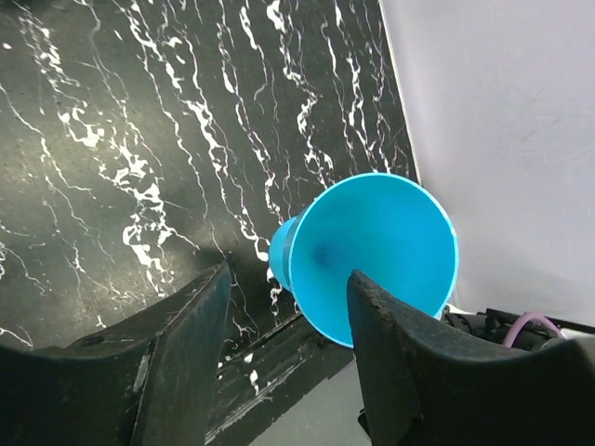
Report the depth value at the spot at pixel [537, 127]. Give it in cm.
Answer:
roughly 56.7 centimetres
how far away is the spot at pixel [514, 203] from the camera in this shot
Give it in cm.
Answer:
roughly 64.3 centimetres
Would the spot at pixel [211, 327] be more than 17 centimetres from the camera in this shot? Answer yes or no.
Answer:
no
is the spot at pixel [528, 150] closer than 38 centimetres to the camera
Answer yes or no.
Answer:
no
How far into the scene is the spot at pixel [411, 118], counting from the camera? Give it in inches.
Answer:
roughly 27.7 inches
